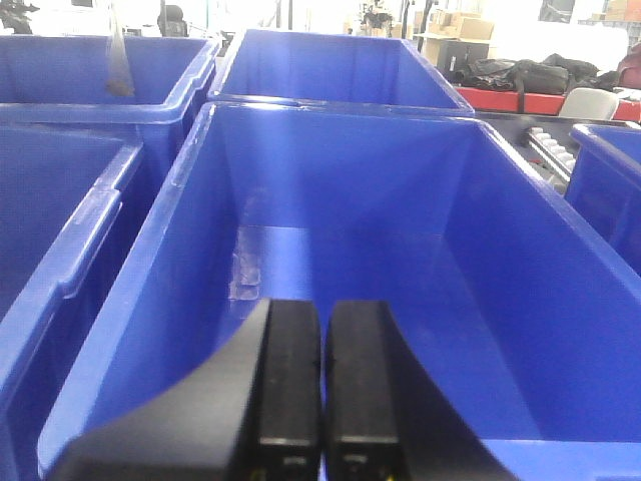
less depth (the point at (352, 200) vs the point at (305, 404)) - The point at (305, 404).
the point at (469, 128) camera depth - 61.4 cm.
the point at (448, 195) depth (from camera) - 65.6 cm.
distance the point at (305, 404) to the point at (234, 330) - 42.8 cm.
